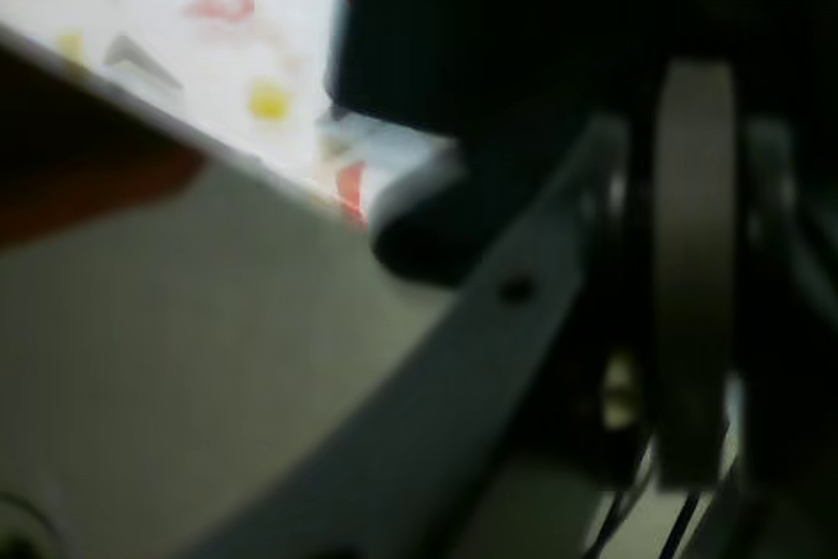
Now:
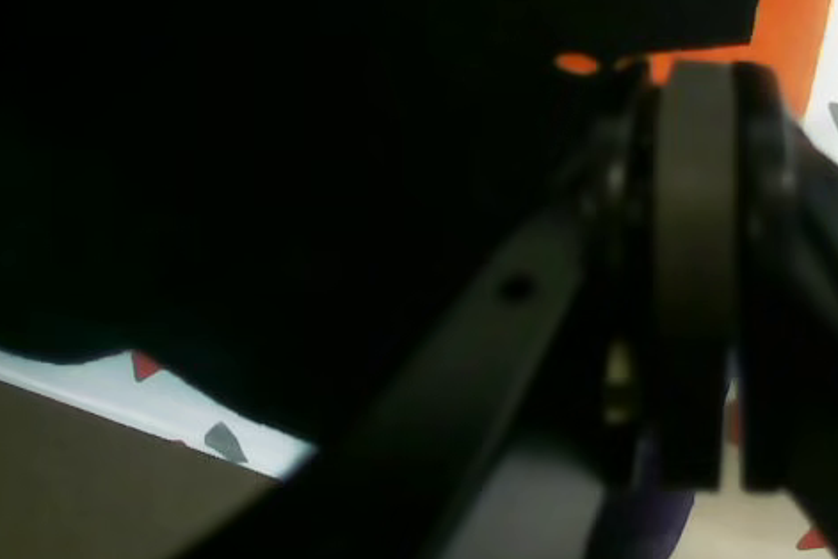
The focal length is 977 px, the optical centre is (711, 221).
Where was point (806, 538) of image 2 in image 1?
out of view
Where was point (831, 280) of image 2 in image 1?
on the gripper
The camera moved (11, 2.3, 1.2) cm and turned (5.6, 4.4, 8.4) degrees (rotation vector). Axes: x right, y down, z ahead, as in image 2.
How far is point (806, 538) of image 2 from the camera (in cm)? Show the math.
Same point in image 1: out of view, so can't triangulate
Depth by eye ~ 20.0 cm
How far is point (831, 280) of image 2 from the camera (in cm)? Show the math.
Same point in image 1: it moves with the camera, so can't triangulate
Depth by eye ~ 8.7 cm
